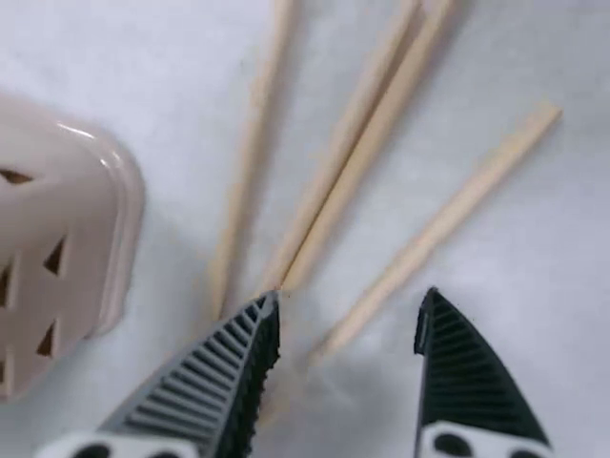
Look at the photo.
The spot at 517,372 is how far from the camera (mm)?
Roughly 131 millimeters.
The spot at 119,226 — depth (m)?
0.139 meters.
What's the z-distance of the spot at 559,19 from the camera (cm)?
That's 10.0 centimeters.
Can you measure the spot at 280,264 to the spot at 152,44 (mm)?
The distance is about 73 millimeters.
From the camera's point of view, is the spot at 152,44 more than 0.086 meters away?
Yes.
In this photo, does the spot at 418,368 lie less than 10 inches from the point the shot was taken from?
Yes.
